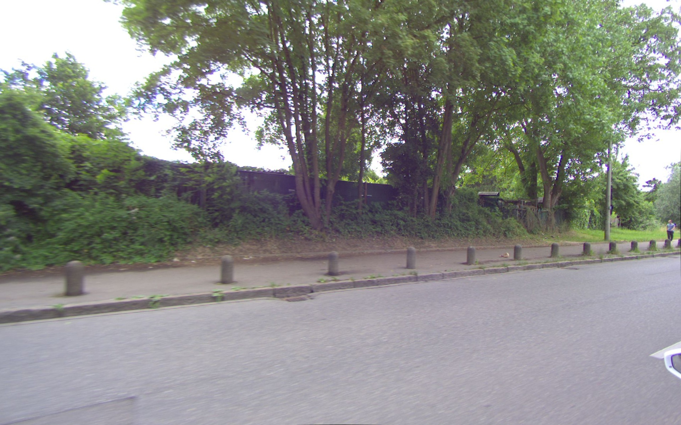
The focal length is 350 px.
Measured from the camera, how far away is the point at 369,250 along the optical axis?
1255 centimetres

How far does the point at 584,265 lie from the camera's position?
11825 millimetres

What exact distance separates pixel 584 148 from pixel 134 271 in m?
22.3

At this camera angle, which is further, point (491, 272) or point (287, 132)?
point (287, 132)

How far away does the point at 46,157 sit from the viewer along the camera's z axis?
27.7ft

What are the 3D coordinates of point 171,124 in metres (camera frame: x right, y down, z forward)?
(-6.67, -3.37, 13.54)

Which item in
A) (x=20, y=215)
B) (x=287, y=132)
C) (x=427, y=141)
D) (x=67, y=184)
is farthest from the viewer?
(x=427, y=141)

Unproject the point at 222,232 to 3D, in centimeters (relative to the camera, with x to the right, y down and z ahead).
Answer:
(-373, 52, 1080)

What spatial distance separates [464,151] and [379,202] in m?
5.83

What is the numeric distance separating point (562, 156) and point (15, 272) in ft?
95.6

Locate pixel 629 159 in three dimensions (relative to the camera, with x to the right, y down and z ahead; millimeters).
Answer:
(29918, -5539, 36541)

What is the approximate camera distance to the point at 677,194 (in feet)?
185

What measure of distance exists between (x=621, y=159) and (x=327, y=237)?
38564 millimetres

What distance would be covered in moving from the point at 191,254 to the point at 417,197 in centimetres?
1129

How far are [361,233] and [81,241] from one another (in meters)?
8.72

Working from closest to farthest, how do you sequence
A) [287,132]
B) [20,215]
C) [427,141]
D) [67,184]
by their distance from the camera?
1. [20,215]
2. [67,184]
3. [287,132]
4. [427,141]

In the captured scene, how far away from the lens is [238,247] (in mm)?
10640

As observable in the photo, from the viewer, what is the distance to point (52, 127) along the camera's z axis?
8.85 meters

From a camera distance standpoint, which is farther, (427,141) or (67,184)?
(427,141)

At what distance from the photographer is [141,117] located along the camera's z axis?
12.4m

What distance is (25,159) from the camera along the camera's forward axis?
8102mm

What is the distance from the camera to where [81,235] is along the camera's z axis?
8531mm

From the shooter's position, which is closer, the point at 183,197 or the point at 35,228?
the point at 35,228
